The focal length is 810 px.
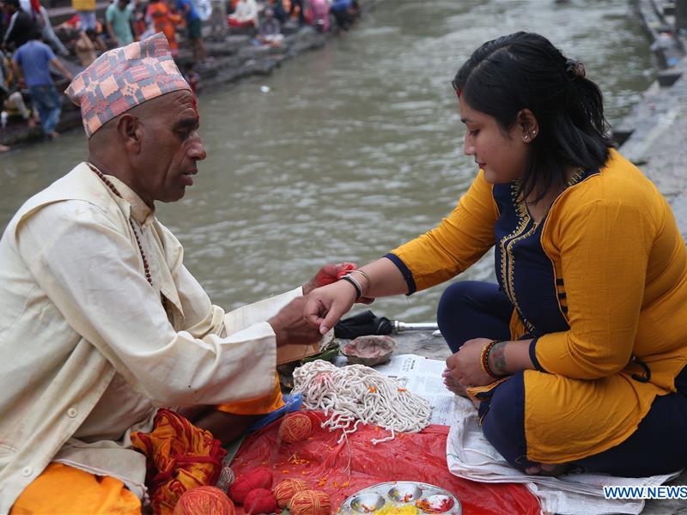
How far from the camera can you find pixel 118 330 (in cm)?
234

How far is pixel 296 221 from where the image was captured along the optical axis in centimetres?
791

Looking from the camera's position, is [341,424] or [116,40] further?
[116,40]

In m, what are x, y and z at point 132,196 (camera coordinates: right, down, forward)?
(-0.68, -0.20, 2.59)

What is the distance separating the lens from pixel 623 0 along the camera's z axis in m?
23.6

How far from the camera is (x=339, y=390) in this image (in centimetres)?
328

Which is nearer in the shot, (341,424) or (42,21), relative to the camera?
(341,424)

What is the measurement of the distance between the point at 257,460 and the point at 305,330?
1.88 ft

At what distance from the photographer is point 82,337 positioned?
239 cm

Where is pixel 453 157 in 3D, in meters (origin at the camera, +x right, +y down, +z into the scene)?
(1.31, -1.19, 9.54)

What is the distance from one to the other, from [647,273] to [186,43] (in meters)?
15.1

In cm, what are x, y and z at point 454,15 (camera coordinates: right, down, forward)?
(311, -675, 2248)

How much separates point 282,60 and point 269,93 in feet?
10.1

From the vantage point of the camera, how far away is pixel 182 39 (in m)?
16.6

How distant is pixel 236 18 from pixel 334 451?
1708cm

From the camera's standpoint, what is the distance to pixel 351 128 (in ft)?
37.4

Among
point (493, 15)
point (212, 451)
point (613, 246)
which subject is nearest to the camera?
point (613, 246)

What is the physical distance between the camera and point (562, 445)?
252 centimetres

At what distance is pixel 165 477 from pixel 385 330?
1.64m

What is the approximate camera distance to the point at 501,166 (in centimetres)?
254

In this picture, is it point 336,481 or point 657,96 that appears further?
point 657,96

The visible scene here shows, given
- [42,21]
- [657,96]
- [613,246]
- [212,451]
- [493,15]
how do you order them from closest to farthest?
[613,246] → [212,451] → [657,96] → [42,21] → [493,15]

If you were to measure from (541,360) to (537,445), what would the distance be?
267mm
